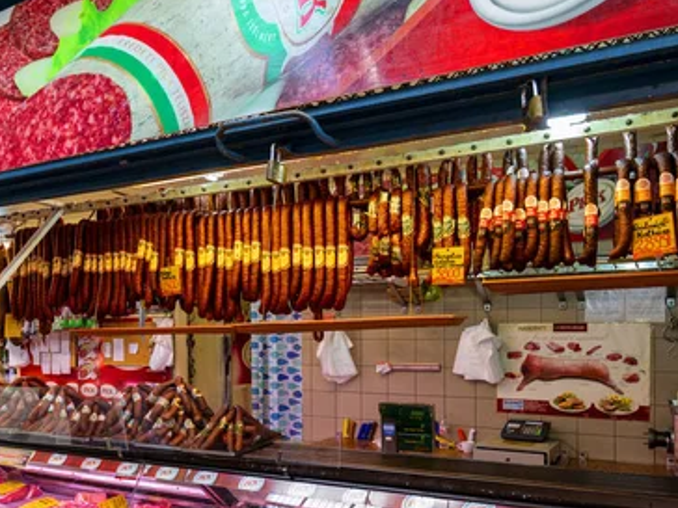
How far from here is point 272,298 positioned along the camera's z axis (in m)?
2.89

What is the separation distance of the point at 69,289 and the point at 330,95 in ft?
6.49

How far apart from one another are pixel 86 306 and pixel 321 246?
1.30 m

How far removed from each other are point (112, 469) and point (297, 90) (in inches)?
86.7

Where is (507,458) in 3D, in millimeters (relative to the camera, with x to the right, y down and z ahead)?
(1641, 2005, 6960)

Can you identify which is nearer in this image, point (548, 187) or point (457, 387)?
point (548, 187)

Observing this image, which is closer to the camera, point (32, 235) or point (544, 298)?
point (32, 235)

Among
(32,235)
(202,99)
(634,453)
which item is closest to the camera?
(202,99)

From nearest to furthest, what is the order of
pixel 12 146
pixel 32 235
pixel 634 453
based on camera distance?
pixel 12 146 → pixel 32 235 → pixel 634 453

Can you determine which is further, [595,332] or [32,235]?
[595,332]

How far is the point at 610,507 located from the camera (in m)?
2.50

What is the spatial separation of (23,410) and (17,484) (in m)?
0.57

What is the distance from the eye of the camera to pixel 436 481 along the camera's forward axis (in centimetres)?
283

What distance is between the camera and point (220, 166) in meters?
2.31

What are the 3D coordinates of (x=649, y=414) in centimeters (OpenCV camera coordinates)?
(320, 166, 744)

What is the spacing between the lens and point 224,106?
2.13 m

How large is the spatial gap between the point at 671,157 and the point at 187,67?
1640 millimetres

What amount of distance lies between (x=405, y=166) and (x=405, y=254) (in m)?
0.35

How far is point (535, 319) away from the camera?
26.4 feet

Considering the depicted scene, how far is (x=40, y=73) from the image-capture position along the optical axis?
254 cm

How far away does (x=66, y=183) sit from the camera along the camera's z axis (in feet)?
8.53

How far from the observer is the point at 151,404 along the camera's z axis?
3889mm

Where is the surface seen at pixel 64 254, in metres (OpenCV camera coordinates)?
(-1.36, 0.00, 3.35)
